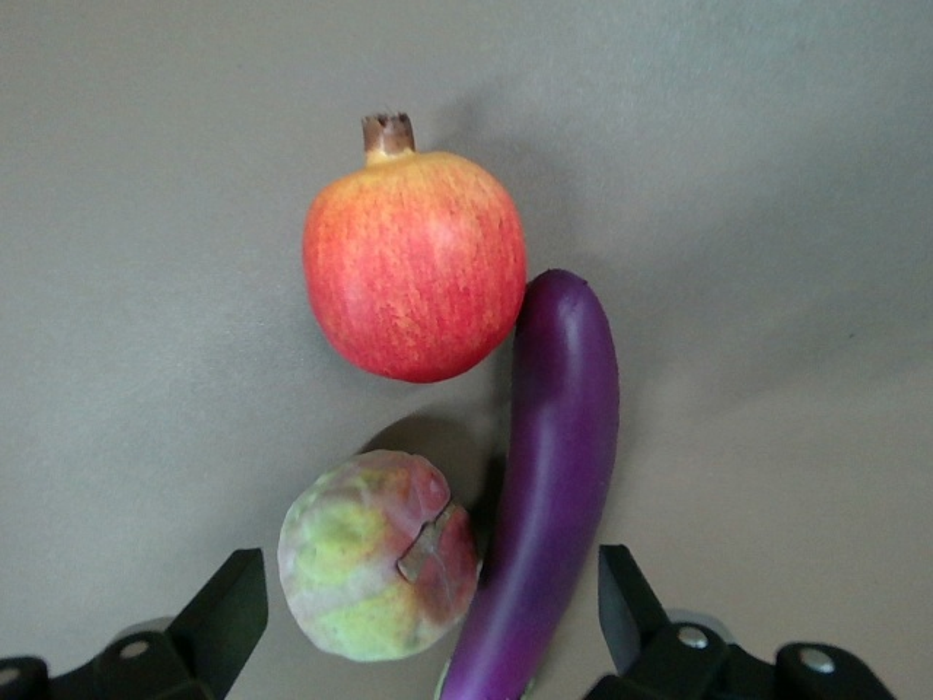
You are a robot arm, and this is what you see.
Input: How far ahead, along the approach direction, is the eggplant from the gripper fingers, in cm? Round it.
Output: 4
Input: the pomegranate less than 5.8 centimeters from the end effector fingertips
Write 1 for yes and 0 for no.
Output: 0
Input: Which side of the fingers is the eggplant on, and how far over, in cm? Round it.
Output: right by 4
